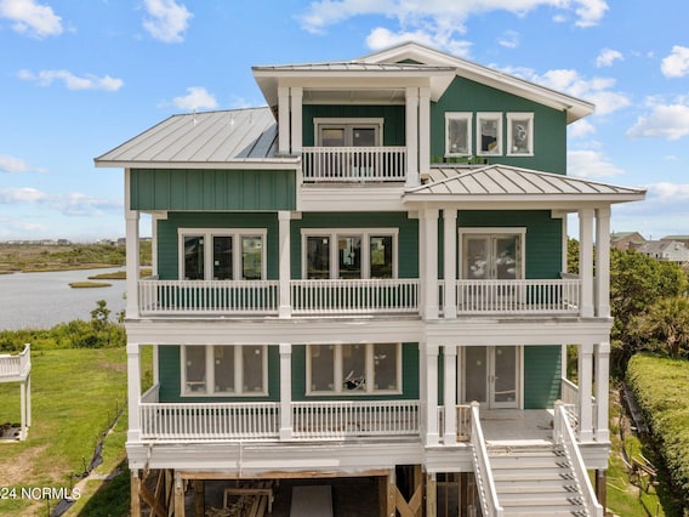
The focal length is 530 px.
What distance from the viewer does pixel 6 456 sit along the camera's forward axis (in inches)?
755

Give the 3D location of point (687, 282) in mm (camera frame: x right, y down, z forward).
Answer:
(18800, 1295, 28640)

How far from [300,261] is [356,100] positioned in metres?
4.81

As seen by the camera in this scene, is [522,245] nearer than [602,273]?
No

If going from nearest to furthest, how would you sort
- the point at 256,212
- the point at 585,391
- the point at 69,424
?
the point at 585,391
the point at 256,212
the point at 69,424

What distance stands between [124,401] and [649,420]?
22.7 metres

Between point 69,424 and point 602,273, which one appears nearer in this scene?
point 602,273

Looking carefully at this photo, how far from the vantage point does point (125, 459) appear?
19.2 m

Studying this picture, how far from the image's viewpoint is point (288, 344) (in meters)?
13.2

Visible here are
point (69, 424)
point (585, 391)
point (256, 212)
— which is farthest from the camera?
point (69, 424)

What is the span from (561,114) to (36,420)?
77.5 ft

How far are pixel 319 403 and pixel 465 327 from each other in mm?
4076

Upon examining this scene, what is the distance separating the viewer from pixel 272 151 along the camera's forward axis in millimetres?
14314

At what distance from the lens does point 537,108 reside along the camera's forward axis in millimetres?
15818

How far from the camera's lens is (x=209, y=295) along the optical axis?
13.9 meters

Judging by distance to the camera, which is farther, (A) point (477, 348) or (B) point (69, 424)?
(B) point (69, 424)

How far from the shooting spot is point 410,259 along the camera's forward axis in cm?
1516

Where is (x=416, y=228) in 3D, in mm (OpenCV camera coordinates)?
(2062, -850, 15133)

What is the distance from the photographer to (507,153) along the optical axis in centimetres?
1578

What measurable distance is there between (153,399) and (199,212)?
5313 mm

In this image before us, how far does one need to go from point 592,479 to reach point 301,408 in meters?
8.04

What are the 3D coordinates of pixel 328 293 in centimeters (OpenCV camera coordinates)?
(-45, 95, 1465)

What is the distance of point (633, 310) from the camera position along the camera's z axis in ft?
91.9
